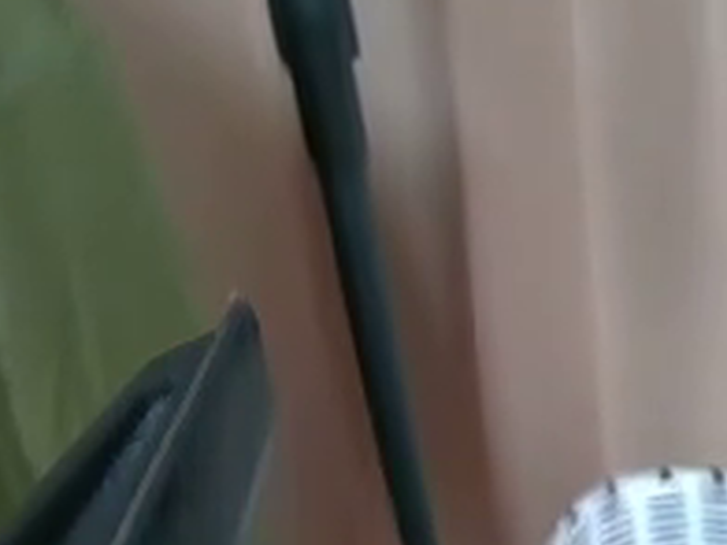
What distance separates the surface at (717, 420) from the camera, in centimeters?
~85.9cm
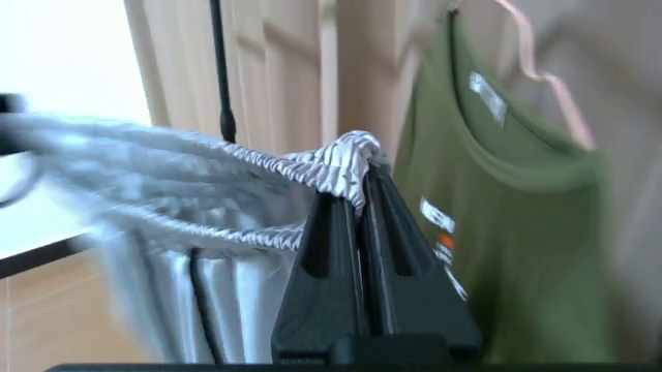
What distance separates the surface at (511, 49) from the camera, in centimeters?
~38.2cm
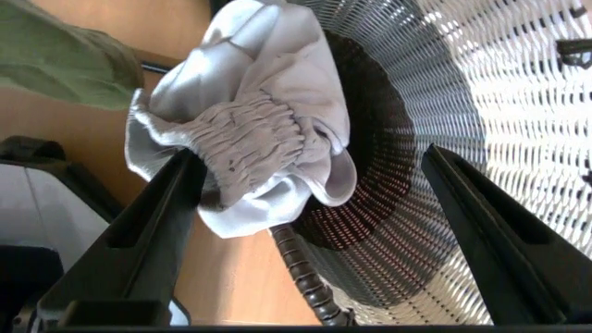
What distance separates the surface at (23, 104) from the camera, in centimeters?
~52.0cm
